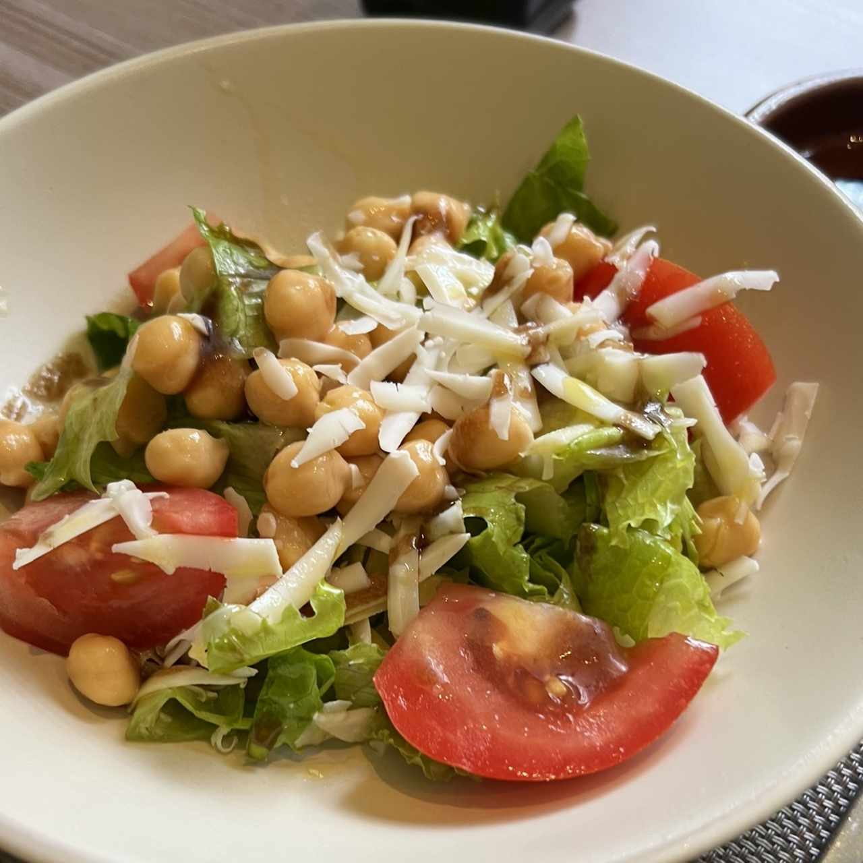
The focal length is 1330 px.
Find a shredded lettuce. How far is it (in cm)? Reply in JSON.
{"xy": [646, 588], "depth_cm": 23.9}
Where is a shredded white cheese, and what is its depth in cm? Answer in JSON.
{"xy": [88, 521], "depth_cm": 23.0}
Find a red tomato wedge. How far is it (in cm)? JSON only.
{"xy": [532, 688], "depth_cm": 22.5}
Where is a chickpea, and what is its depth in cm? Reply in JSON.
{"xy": [138, 417], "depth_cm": 25.1}
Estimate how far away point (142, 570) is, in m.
0.230
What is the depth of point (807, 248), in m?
0.278
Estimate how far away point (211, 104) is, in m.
0.300
